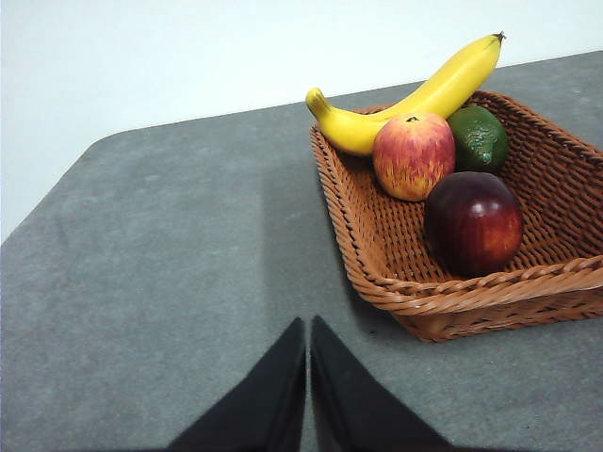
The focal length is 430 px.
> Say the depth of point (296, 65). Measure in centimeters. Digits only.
68.1
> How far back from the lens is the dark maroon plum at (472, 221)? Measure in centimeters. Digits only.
26.3
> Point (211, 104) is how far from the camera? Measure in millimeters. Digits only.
695
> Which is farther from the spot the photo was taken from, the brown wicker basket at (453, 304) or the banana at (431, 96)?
banana
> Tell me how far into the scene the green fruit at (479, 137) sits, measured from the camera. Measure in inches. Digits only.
14.5
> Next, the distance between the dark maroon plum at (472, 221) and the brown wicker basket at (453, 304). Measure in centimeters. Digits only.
7.8
